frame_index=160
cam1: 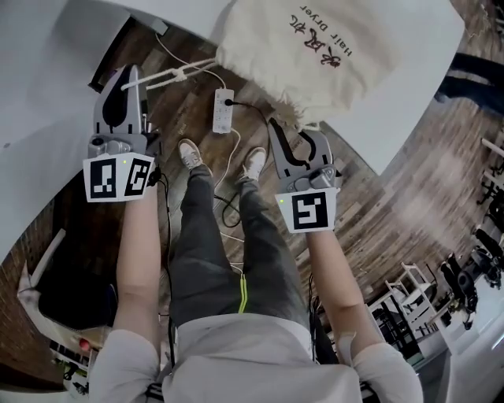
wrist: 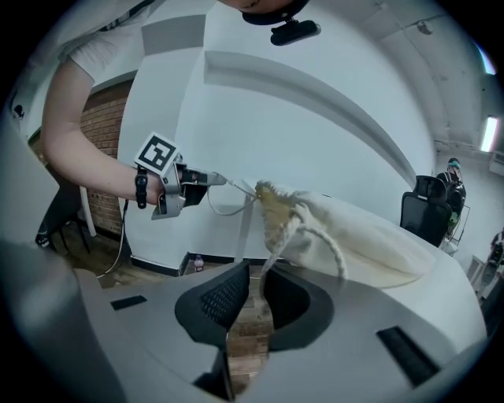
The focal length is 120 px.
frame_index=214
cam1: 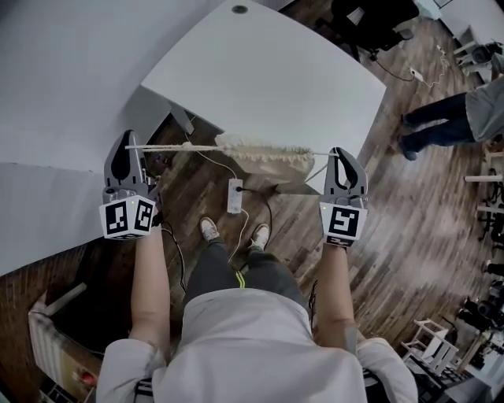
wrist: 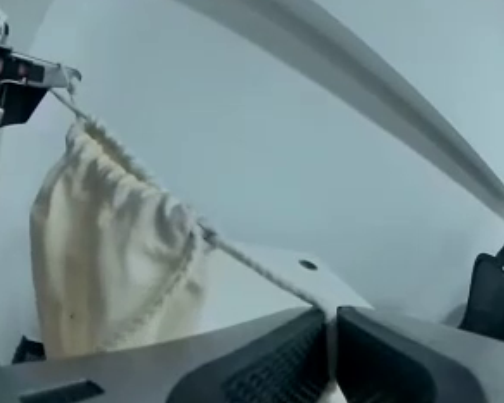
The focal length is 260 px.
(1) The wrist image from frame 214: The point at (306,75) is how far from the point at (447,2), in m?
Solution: Approximately 0.705 metres
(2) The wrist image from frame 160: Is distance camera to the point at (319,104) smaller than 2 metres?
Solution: Yes
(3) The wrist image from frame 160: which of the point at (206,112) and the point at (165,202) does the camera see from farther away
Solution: The point at (206,112)
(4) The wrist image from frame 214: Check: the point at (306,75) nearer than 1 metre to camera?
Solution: Yes
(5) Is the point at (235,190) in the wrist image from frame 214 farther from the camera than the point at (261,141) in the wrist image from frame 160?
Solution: Yes
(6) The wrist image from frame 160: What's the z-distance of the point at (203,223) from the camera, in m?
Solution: Approximately 0.877 metres
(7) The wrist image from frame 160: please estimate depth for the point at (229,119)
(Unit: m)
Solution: Approximately 0.667 metres
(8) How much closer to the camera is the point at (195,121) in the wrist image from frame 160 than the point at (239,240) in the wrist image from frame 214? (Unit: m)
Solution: 0.364 metres
